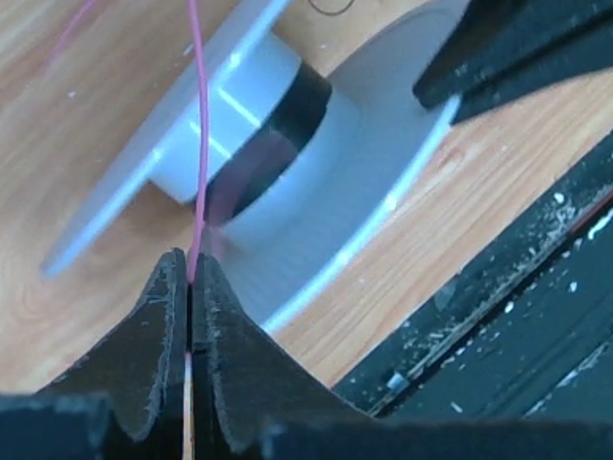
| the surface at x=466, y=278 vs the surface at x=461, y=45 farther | the surface at x=466, y=278 |
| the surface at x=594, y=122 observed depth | 45cm |
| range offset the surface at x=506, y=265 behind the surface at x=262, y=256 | 22cm |
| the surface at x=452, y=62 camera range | 21cm |
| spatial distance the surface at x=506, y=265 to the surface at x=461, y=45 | 28cm |
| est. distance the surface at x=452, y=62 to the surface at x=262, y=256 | 9cm |
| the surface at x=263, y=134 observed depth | 25cm |
